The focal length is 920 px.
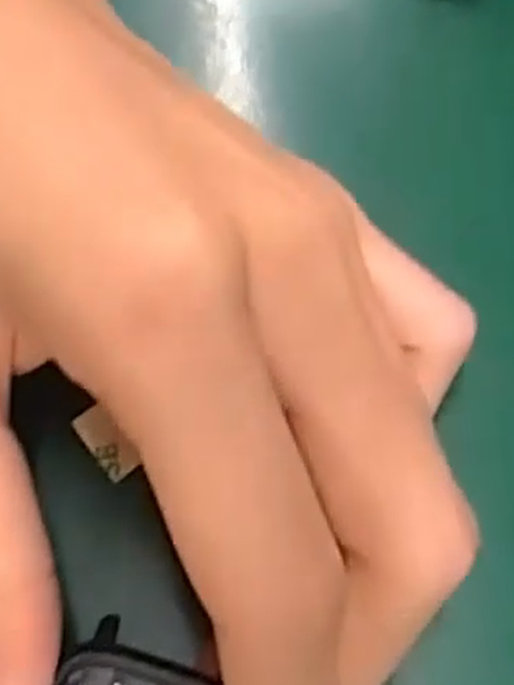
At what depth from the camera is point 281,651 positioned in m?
0.136

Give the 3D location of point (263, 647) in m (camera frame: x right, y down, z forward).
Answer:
(0.001, 0.040, 0.135)

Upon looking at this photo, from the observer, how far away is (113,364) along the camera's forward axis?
4.97 inches

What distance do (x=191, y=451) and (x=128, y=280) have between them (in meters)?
0.024

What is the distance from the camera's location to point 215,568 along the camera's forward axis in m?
0.132

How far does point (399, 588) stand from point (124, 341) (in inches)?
2.25

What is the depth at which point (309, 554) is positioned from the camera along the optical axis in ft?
0.434

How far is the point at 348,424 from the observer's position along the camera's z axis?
14.1 centimetres

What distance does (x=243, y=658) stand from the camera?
0.136 m

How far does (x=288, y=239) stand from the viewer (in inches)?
5.35

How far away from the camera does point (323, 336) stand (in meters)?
0.138

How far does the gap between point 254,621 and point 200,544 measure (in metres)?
0.013

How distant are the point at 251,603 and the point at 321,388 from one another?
3.0 centimetres

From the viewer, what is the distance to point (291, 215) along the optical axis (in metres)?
0.137

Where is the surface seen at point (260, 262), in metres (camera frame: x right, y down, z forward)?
(0.001, -0.012, 0.135)

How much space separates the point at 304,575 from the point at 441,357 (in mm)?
60

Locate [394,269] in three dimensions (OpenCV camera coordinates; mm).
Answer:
(26, -14, 177)

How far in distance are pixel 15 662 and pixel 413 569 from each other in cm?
5.9
